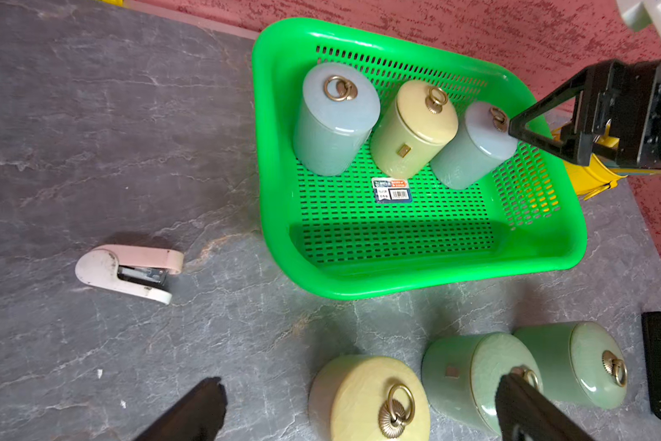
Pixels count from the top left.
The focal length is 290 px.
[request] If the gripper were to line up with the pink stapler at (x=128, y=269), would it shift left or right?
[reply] left
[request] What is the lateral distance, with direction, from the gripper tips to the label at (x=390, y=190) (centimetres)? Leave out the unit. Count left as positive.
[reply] -4.0
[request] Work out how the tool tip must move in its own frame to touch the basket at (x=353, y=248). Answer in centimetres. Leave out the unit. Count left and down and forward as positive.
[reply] 0.7, 8.0, 22.2
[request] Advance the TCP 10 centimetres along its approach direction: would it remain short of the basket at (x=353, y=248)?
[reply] yes
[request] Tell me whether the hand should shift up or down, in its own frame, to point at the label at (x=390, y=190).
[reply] down
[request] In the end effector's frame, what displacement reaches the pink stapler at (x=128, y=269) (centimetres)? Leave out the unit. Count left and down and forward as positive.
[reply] 18.9, 4.5, 13.1
